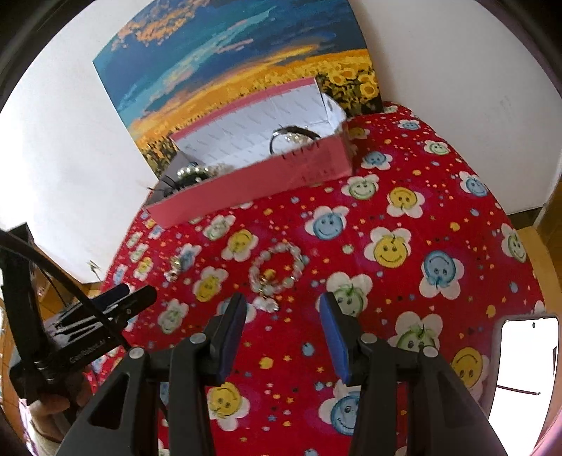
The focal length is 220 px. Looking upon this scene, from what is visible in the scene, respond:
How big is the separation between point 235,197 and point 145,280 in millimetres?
159

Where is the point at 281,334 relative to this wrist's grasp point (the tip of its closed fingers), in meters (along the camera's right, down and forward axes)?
(-0.001, 0.026, 0.010)

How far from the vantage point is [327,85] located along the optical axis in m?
0.271

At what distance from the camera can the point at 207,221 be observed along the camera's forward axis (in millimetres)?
254

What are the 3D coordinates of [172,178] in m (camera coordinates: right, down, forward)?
(-0.188, -0.112, 0.326)

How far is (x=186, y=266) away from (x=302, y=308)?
142 mm

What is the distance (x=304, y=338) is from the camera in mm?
132

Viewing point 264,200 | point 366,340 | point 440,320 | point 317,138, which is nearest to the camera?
point 366,340

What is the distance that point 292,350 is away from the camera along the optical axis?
0.129 m

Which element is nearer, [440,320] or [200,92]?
[440,320]

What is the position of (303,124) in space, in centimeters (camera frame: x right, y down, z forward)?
(3.5, -19.6, 31.5)

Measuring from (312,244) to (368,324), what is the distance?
0.081m

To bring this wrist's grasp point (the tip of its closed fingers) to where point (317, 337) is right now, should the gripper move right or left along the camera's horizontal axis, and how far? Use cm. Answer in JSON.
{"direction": "right", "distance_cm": 2.2}

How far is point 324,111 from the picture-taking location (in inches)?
11.44

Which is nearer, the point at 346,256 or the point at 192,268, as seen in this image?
the point at 346,256

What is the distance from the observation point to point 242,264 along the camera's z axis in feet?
0.631

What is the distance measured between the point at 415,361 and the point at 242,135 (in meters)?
0.379

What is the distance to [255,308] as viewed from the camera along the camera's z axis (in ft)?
0.523

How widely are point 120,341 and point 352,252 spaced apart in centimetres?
19.1

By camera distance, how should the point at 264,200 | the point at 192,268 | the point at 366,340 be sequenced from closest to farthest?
1. the point at 366,340
2. the point at 192,268
3. the point at 264,200

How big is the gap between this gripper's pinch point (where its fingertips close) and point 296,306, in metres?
0.023

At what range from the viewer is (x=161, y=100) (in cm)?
29.4

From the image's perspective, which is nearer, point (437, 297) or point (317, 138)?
point (437, 297)

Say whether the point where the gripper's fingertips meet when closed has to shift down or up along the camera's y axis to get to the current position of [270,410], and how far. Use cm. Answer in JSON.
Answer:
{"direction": "down", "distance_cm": 6.9}

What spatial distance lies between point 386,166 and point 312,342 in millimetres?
186

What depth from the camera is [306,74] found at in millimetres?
262

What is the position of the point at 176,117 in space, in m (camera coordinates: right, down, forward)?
(-0.200, -0.240, 0.323)
